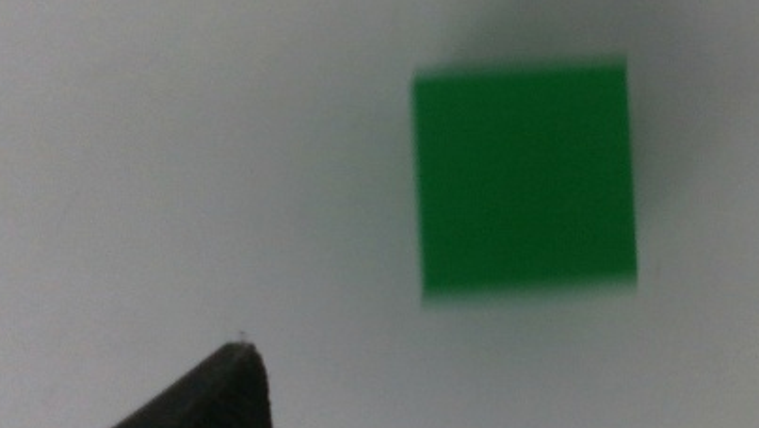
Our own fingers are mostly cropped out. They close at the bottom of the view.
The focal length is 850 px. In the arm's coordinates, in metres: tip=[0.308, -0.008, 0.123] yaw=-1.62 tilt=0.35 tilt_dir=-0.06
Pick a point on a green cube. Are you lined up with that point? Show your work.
Green cube: pixel (522, 125)
Going straight down, the gripper lands at: (504, 289)
Error right in the picture ≈ 0.003 m
Error up in the picture ≈ 0.044 m
Picture right, in the arm's axes = (cos(yaw), sin(yaw)) = (cos(-1.62), sin(-1.62)) = (-0.049, -0.999)
Picture up, in the arm's axes = (-sin(yaw), cos(yaw)) = (0.999, -0.049)
Move = error right * picture right + error up * picture up = 0.003 * (-0.049, -0.999) + 0.044 * (0.999, -0.049) = (0.044, -0.005) m
Goal = tip + move = (0.308, -0.008) + (0.044, -0.005) = (0.352, -0.013) m
Length of the move = sqrt(0.044^2 + (-0.005)^2) = 0.044 m
Lined up (within 0.02 m)? 0.044 >= 0.02, so no
